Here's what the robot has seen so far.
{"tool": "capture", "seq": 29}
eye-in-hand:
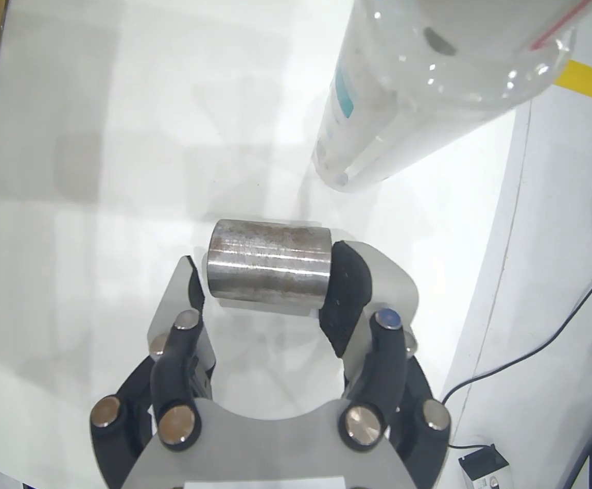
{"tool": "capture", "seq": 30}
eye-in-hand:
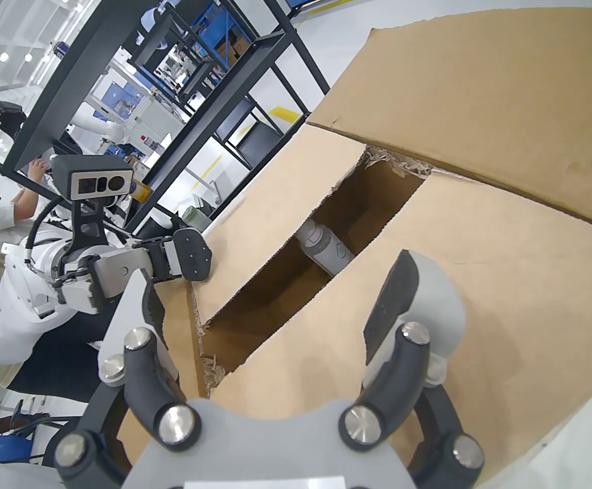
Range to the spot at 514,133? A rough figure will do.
~126 millimeters
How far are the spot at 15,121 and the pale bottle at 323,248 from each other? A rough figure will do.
~1930 millimeters
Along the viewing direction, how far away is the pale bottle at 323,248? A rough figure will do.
~264 millimeters
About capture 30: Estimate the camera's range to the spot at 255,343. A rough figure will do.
~286 millimeters
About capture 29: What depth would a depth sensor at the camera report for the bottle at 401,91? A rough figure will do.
~47 millimeters
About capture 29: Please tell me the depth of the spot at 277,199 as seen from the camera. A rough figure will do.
~136 millimeters
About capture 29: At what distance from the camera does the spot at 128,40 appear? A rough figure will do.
~127 millimeters
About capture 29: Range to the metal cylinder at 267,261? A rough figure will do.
~105 millimeters
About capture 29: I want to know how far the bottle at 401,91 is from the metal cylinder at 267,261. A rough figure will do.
~76 millimeters
